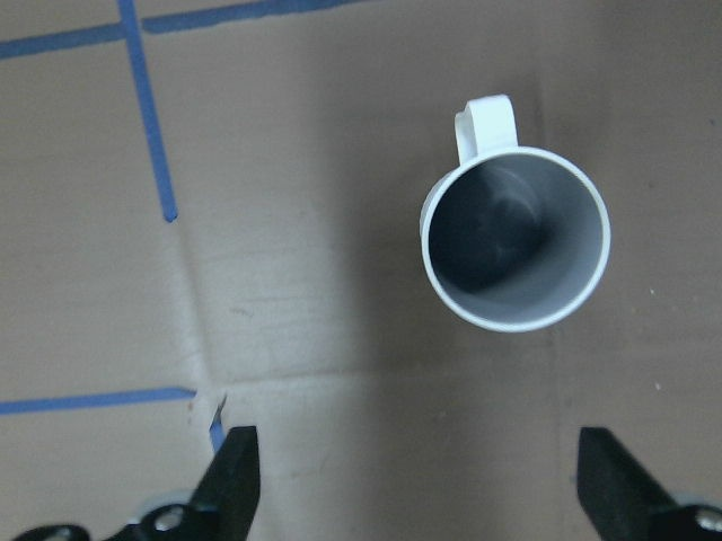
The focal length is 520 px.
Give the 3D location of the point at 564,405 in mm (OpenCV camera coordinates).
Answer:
(132, 88, 346)

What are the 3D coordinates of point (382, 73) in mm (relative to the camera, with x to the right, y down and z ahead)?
(11, -118, 311)

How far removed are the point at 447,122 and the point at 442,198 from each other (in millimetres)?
46

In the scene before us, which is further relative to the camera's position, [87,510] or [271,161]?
[87,510]

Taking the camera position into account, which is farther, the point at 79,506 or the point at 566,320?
the point at 79,506

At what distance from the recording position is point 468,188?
0.318 meters

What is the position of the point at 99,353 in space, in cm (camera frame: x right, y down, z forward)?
(-18.2, 5.6, 36.1)

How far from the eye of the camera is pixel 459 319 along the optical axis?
0.339 metres

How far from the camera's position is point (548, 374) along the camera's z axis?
0.342 meters

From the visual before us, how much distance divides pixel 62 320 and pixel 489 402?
29.4cm

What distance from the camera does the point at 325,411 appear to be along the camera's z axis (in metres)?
0.358

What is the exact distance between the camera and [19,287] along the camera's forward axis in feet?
1.160

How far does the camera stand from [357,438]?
0.361 metres

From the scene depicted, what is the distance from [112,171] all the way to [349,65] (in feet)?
0.537

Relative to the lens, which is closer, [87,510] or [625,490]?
[625,490]

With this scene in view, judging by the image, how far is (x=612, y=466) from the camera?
0.125 m

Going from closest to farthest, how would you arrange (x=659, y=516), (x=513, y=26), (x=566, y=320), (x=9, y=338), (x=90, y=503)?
(x=659, y=516), (x=513, y=26), (x=566, y=320), (x=9, y=338), (x=90, y=503)

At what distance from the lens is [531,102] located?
0.309 meters

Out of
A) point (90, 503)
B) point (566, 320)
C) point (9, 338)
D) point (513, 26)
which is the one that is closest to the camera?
point (513, 26)

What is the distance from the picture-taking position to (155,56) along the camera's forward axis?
31.7 centimetres

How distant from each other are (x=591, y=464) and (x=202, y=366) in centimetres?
27.8

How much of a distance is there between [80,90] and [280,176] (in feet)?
0.441

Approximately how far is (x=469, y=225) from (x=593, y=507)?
0.678 ft
